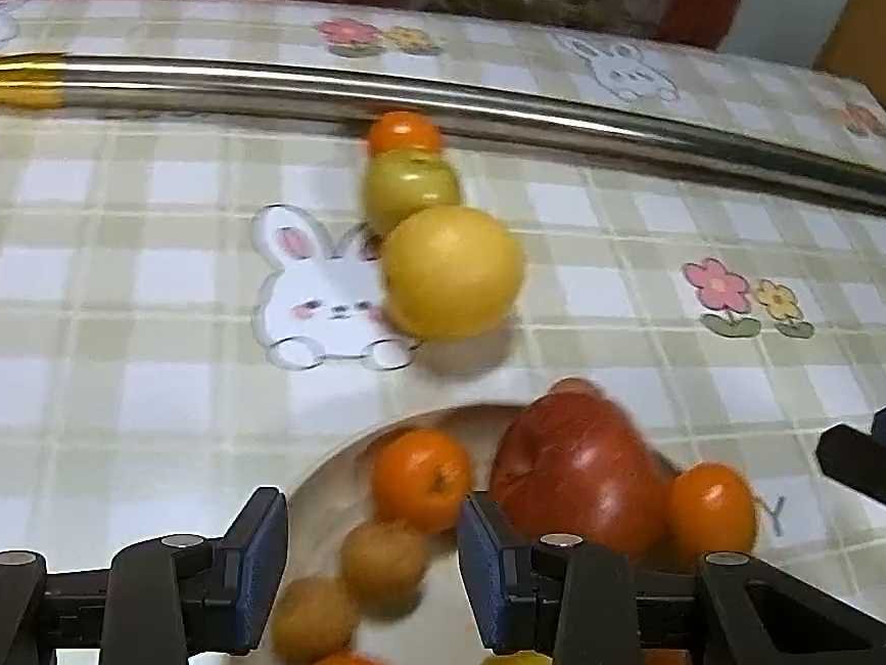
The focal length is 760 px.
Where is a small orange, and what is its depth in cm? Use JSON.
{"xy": [403, 133], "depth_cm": 36.5}
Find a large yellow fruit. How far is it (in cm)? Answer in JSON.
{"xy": [452, 271], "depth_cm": 28.9}
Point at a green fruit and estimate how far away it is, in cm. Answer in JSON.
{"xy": [411, 182], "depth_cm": 32.6}
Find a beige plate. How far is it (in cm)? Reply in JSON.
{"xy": [317, 489], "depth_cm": 24.3}
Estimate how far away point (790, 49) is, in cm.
107.0
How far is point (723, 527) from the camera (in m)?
0.229
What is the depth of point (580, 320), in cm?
34.6
